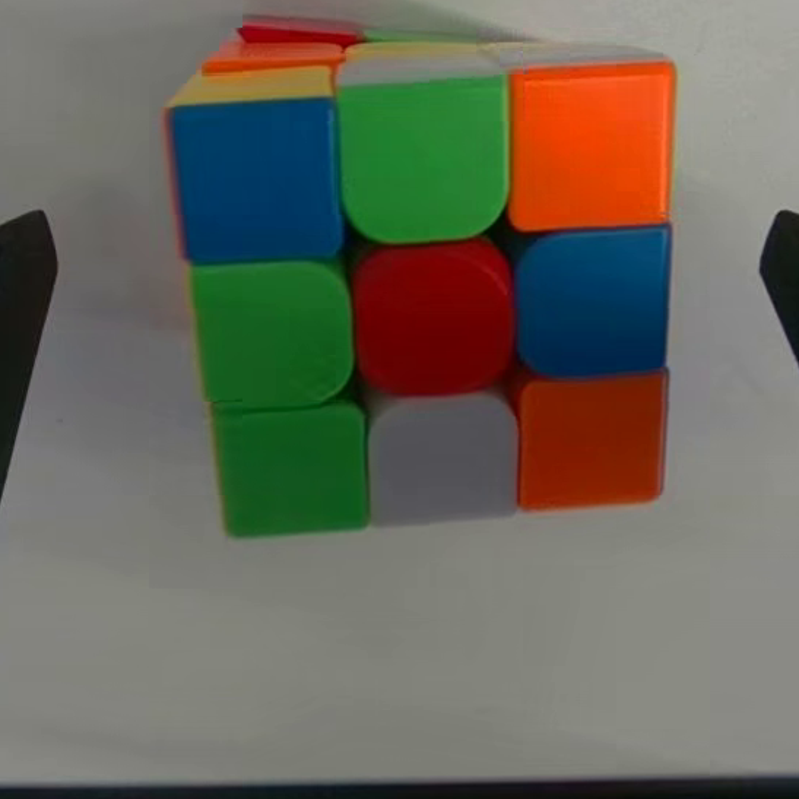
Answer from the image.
The estimated width of the cube near (443, 438) is 0.018m.
Seen from the camera, the cube near (443, 438) lies at a depth of 0.114m.
